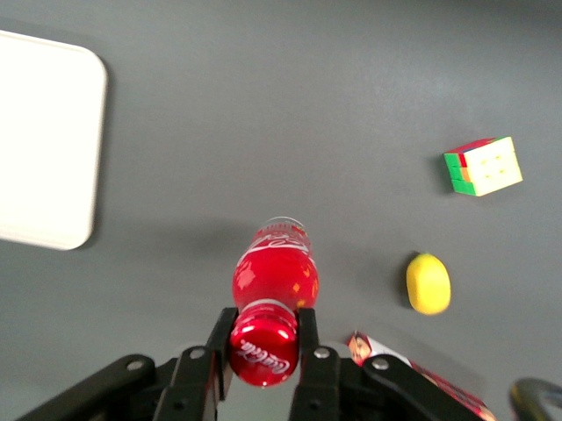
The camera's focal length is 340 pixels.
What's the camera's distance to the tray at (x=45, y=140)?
44.7cm.
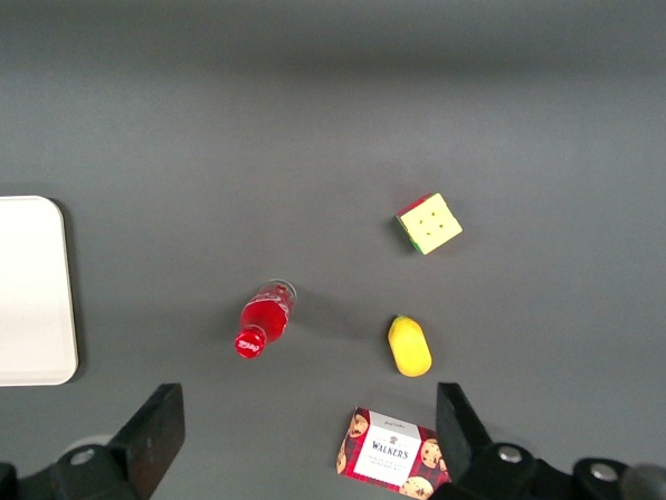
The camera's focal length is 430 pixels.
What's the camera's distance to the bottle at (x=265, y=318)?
46.9cm.
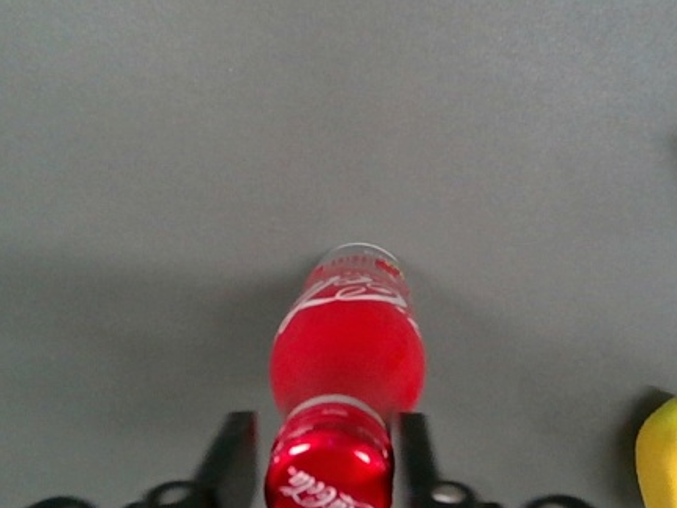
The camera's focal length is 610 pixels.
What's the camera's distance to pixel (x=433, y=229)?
30.8cm.
